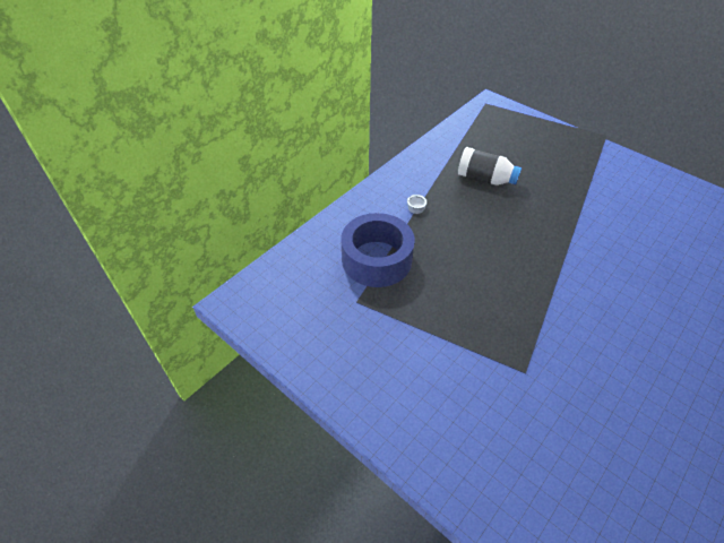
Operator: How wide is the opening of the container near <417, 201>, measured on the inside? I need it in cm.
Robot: 3
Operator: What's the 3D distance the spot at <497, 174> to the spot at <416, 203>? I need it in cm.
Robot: 15
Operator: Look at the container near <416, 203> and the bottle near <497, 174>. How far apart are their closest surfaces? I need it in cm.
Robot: 9
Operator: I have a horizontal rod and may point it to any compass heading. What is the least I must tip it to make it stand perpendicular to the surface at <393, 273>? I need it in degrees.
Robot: 0
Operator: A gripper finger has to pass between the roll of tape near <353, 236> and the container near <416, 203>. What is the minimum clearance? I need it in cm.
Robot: 7
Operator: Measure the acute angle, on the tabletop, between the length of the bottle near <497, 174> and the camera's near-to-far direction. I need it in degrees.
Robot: 66
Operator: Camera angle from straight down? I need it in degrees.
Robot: 40
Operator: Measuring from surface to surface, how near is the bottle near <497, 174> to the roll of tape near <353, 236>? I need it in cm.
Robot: 19
